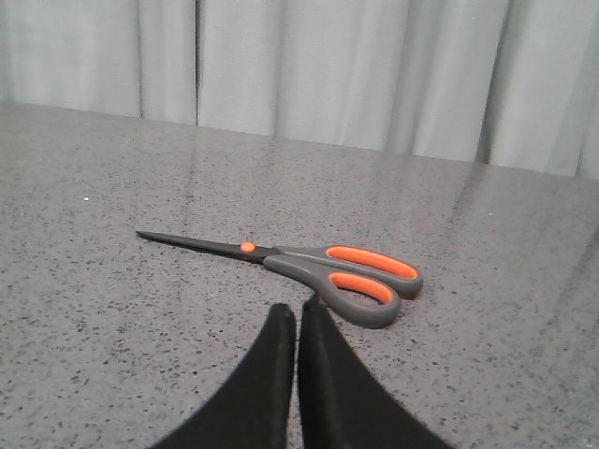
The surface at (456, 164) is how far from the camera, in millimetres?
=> 638mm
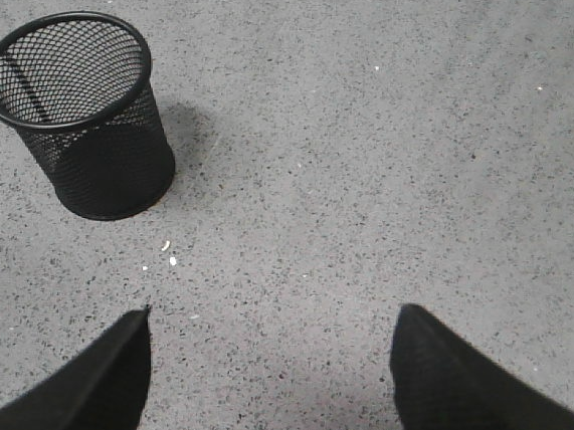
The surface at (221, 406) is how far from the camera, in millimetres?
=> 267mm
